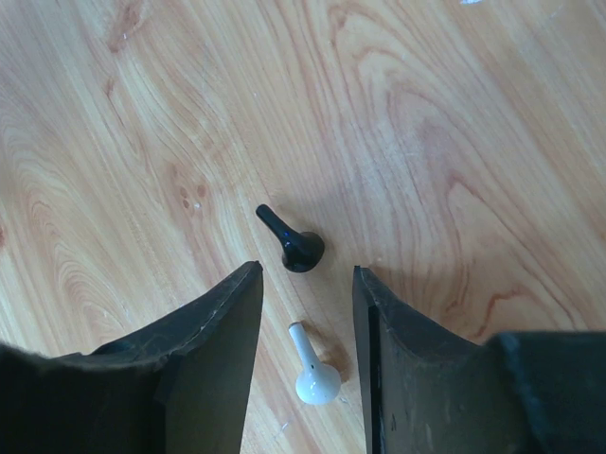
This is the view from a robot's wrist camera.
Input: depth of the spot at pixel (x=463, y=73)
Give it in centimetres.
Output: 12.8 cm.
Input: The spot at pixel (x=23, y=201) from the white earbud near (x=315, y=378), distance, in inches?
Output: 8.6 in.
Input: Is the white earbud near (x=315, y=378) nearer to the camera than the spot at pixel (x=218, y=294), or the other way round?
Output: The spot at pixel (x=218, y=294).
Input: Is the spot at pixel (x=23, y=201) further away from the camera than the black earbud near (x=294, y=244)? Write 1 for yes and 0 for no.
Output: 1
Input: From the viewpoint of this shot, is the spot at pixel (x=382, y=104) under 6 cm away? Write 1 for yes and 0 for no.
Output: 0
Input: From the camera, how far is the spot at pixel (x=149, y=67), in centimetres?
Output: 19.4 cm.
